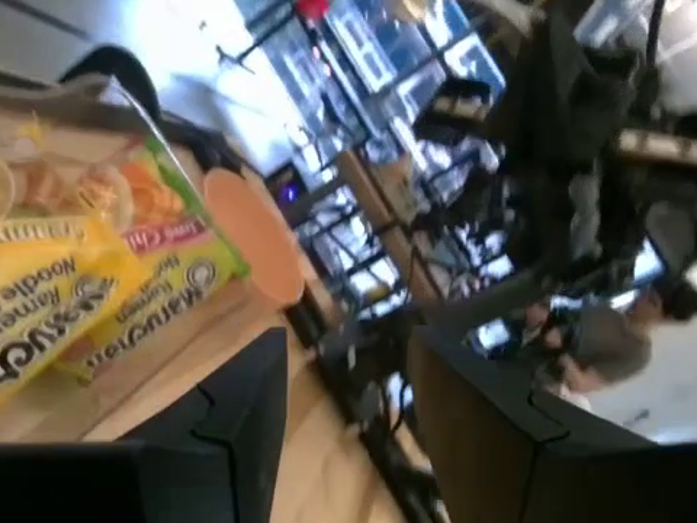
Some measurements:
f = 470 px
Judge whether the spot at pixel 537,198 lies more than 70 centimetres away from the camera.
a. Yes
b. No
b
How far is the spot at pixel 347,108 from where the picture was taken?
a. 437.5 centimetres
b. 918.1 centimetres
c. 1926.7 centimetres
a
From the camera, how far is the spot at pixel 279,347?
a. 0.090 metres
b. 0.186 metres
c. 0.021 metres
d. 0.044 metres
a
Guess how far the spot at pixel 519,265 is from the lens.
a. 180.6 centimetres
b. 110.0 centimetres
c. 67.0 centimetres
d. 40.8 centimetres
d
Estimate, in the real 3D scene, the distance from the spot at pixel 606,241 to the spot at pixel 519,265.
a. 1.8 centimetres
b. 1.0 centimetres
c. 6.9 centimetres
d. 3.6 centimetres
c
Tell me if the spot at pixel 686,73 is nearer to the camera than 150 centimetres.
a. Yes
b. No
b
